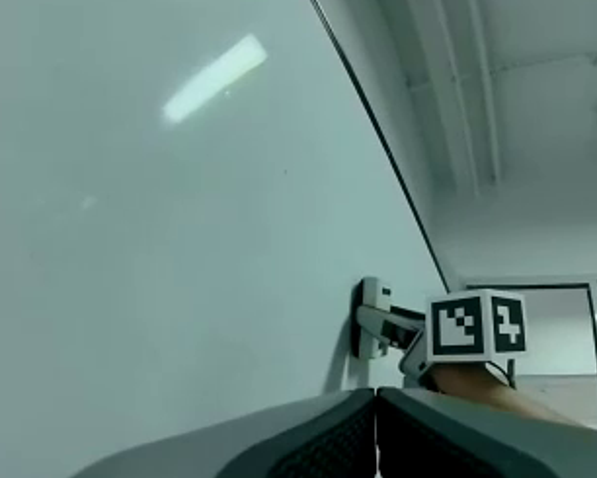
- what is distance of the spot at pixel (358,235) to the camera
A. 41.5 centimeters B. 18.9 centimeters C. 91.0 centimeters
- A
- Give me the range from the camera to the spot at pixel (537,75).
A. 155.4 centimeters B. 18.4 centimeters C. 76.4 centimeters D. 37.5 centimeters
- A
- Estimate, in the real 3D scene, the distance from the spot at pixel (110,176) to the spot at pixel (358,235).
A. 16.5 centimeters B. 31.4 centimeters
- B
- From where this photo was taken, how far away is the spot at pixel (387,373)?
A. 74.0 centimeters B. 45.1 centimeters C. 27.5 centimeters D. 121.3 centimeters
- B
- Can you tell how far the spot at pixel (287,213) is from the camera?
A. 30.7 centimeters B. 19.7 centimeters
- A
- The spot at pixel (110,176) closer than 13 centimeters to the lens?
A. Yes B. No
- B
